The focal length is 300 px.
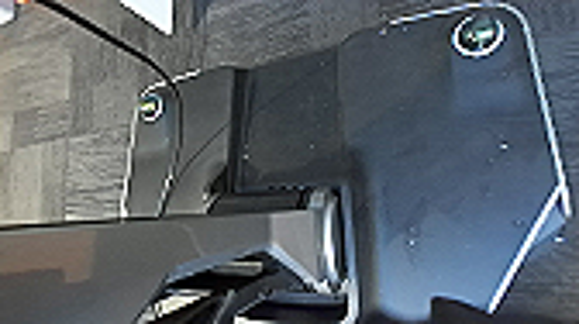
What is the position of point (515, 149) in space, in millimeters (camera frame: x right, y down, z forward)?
(271, -17, 346)

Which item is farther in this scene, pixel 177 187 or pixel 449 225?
pixel 177 187

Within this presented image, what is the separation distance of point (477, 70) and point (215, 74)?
1.350ft

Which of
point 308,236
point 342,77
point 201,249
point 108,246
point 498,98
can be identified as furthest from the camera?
point 342,77

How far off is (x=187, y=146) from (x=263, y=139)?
139 millimetres

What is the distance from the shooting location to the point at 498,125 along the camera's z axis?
35.8 cm

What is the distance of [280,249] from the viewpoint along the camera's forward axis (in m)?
0.262

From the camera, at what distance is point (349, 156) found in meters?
0.419

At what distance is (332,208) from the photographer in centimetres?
34.6

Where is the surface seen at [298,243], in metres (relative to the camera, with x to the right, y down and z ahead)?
(0.016, 0.074, 0.285)

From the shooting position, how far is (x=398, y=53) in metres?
0.426

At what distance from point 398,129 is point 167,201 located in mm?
394

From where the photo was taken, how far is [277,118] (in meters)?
0.517

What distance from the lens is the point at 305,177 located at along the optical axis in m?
0.462

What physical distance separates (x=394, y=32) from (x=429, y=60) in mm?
68

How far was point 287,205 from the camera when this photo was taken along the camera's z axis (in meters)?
0.350

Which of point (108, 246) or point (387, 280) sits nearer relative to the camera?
point (108, 246)

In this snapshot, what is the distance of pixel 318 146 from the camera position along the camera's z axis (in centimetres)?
46.9

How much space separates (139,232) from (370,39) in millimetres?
429

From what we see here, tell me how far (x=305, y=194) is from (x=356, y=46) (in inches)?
9.92

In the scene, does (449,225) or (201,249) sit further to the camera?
(449,225)

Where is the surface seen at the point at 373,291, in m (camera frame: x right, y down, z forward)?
(0.114, 0.155, 0.368)

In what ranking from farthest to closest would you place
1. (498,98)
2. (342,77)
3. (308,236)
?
1. (342,77)
2. (498,98)
3. (308,236)
